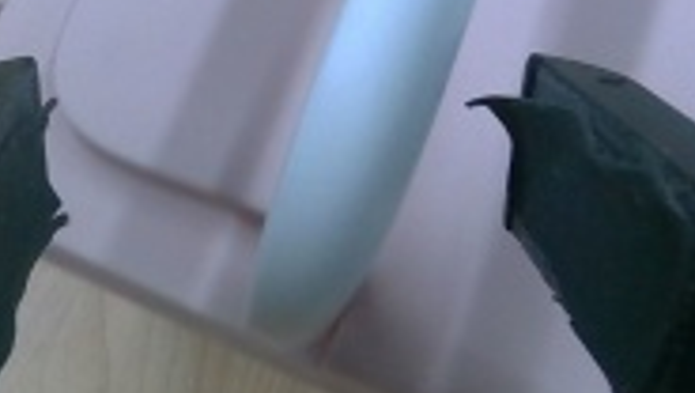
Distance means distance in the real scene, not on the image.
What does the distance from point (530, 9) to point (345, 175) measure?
0.291 ft

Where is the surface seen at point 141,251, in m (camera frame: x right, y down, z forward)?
(-0.041, 0.011, 0.160)

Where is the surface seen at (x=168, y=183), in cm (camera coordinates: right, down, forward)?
(-3.7, -0.3, 16.3)

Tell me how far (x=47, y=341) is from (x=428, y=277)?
169 millimetres

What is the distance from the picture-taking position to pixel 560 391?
0.155 meters

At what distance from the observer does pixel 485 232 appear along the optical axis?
0.531ft

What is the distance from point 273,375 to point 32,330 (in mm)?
85

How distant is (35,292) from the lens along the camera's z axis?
278 millimetres

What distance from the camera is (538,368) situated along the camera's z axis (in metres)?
0.156

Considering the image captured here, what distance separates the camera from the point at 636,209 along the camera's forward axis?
0.089 m

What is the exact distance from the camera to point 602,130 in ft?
0.314

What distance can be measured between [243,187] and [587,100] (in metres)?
0.080

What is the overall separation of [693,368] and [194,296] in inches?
3.82

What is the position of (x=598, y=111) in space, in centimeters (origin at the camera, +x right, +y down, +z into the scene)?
(2.8, -1.0, 9.7)

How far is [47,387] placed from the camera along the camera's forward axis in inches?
10.71

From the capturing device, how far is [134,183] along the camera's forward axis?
0.163 meters

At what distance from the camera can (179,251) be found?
16.1 centimetres
